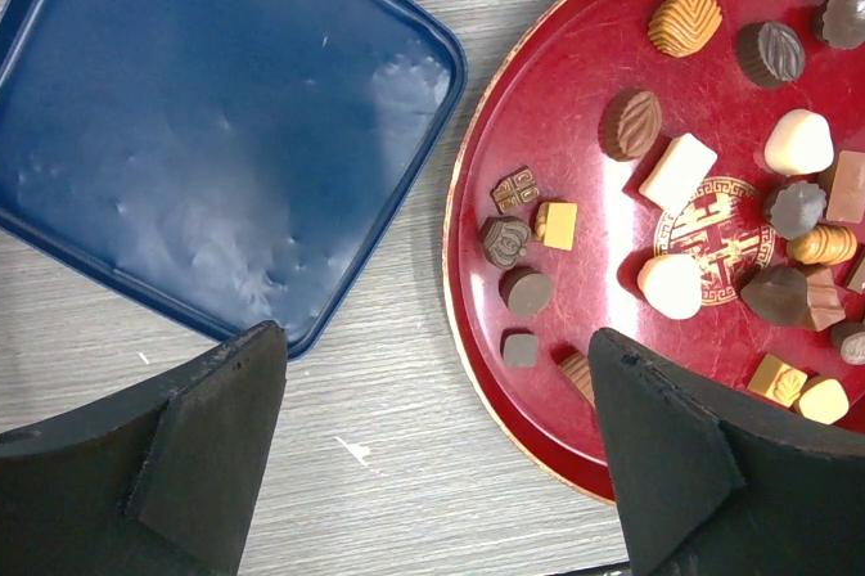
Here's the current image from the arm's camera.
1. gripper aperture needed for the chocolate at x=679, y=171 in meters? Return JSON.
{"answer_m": 0.024}
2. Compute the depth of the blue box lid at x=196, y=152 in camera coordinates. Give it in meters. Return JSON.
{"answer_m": 0.265}
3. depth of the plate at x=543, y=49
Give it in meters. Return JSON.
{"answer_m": 0.271}
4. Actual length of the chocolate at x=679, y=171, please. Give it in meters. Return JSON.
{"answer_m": 0.037}
